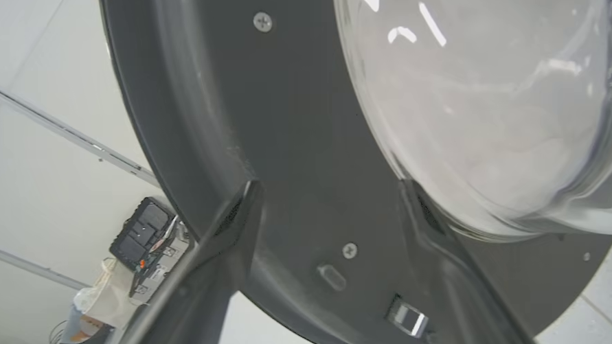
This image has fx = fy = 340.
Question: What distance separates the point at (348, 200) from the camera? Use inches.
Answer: 6.2 in.

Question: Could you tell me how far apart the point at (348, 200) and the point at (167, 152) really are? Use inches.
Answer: 3.1 in.

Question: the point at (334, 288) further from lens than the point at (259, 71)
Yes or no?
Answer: Yes.

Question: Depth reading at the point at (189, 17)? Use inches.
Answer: 4.8 in.

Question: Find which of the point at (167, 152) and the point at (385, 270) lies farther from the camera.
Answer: The point at (385, 270).

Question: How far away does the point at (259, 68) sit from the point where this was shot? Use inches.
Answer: 5.2 in.

